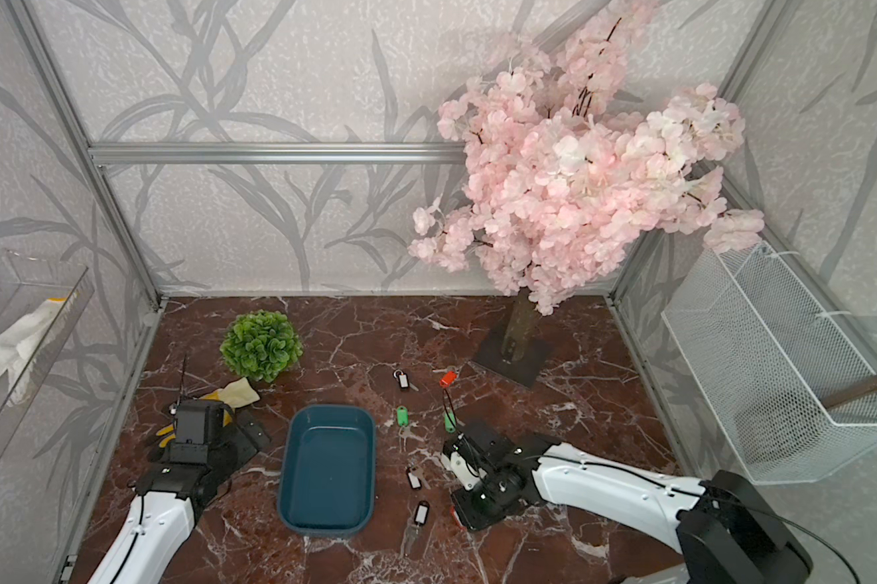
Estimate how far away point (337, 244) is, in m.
1.163
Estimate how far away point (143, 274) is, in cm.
118.7
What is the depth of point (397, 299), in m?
1.232
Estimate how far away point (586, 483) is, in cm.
55.4
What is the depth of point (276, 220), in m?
1.107
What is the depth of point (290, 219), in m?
1.101
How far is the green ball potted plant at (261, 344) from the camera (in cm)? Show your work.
Physical size: about 15.1 cm
Edge pixels: (234, 318), (288, 371)
Apparent size = sqrt((288 - 234)^2 + (371 - 318)^2) = 76 px
Focal length: about 490 px
Depth = focal length * physical size / apparent size = 490 * 15.1 / 76 = 97.4 cm
